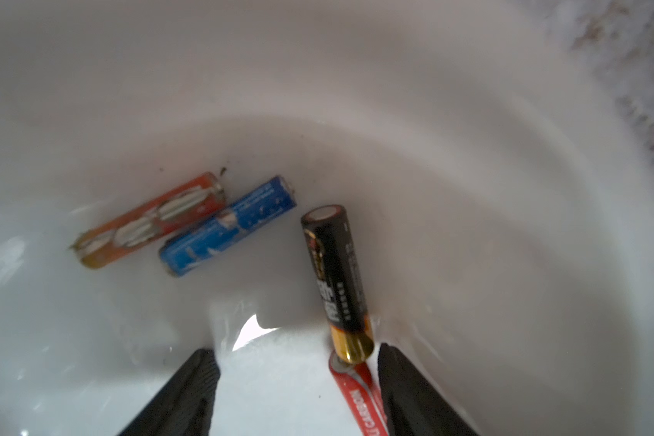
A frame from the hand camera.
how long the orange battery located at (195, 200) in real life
0.045 m or so.
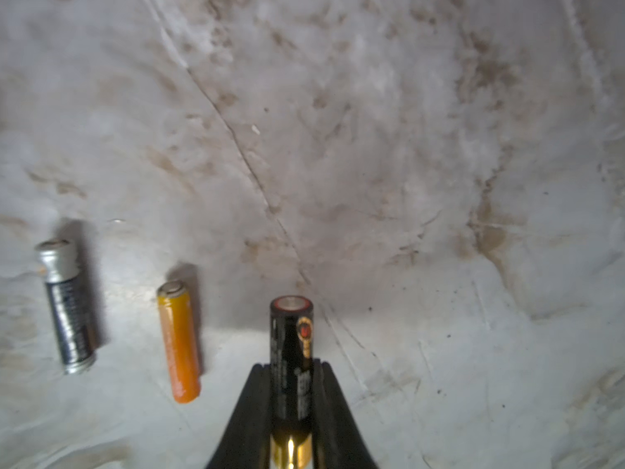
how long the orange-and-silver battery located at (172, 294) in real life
0.044 m or so.
